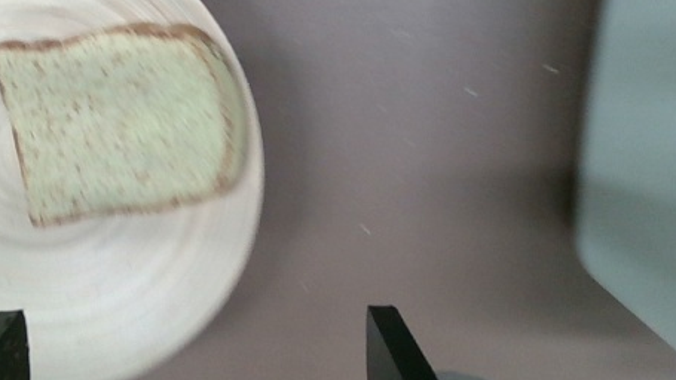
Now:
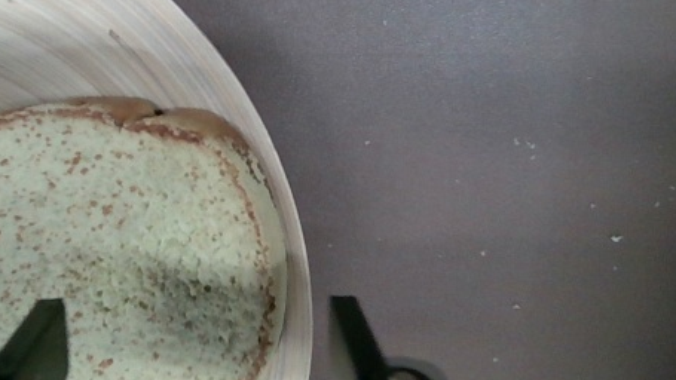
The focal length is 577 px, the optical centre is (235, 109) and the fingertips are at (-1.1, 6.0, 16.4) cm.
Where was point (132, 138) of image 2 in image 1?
[146, 41]
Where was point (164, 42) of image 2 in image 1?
out of view
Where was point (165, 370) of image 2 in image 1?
[178, 175]
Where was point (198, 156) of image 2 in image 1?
[182, 46]
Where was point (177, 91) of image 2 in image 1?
[171, 15]
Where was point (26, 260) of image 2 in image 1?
[95, 120]
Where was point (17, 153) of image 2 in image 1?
[85, 58]
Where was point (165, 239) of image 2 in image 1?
[170, 97]
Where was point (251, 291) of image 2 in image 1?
[218, 119]
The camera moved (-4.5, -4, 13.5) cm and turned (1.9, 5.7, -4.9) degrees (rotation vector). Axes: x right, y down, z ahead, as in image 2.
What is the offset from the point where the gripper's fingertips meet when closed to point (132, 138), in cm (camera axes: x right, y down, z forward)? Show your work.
Same point in image 1: (146, 41)
Lens distortion: small
With the camera's turn undone = (146, 41) rotated by (-1.9, -5.7, 4.9) degrees = (92, 49)
Disparity in y = 49 - 138 = -89 px
Pixels from centre = 49 - 109 = -60 px
Depth = (focal length × move down - pixels from centre × move ahead) / disparity = (577 × (-4) - (-60) × 13.5) / (-89) = (-2308 - (-810)) / (-89) = -1498 / (-89) = 16.8 cm
Right of the camera = (x - centre x) × depth / focal length = (132 - 235) × 16.8 / 577 = -3.0 cm
Down from the camera = (y - centre y) × depth / focal length = (138 - 109) × 16.8 / 577 = 0.8 cm
Offset = (right, down, depth) - fingertips = (-3.0, 0.8, 16.8) - (-1.1, 6.0, 16.4) = (-1.9, -5.2, 0.4) cm
Would the fingertips close on that exact spot? no
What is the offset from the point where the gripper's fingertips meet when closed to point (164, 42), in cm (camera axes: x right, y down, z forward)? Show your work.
Same point in image 1: out of view, so can't triangulate
Estimated depth ≈ 18.1 cm
Right of the camera = (x - centre x) × depth / focal length = (164 - 235) × 18.1 / 577 = -2.2 cm
Down from the camera = (y - centre y) × depth / focal length = (42 - 109) × 18.1 / 577 = -2.1 cm
Offset = (right, down, depth) - fingertips = (-2.2, -2.1, 18.1) - (-1.1, 6.0, 16.4) = (-1.1, -8.1, 1.7) cm
Would the fingertips close on that exact spot? no
